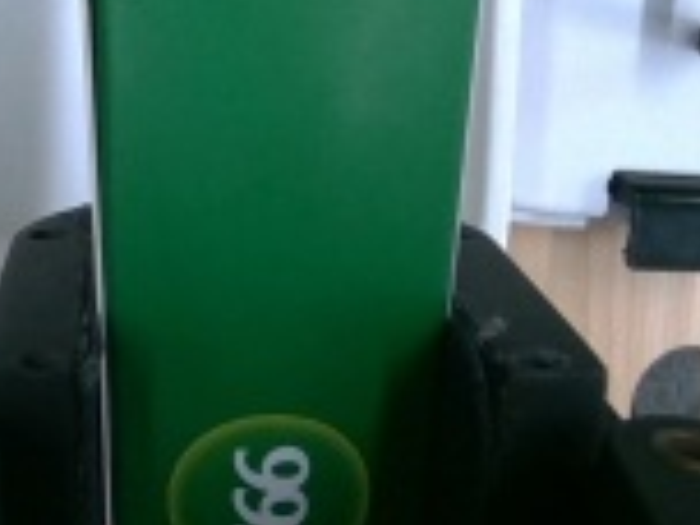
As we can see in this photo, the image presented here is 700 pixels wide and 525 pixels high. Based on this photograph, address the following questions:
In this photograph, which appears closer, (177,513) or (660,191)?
(177,513)

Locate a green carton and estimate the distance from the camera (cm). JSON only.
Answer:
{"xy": [274, 149], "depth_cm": 7.9}

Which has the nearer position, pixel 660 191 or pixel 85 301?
pixel 85 301

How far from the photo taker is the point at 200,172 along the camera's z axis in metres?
0.078

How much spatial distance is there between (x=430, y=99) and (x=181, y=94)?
2.0 cm

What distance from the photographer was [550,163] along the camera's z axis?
37.2cm

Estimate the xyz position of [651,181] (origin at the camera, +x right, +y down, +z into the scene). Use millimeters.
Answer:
(104, -29, 380)

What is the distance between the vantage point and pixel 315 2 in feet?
0.249

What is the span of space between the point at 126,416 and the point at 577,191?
31.3 centimetres

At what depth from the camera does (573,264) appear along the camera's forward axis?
416 millimetres

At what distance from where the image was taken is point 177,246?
0.079 meters

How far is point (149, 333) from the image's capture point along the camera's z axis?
0.266 feet

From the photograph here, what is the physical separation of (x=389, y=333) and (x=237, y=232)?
0.63 inches

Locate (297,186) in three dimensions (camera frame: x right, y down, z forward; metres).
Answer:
(-0.004, -0.006, 0.080)

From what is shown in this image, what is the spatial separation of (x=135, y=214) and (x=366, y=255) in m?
0.019

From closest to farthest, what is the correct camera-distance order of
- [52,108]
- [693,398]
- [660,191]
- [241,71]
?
[241,71] < [52,108] < [660,191] < [693,398]

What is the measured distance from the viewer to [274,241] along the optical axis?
8.1cm

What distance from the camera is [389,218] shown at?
83 millimetres
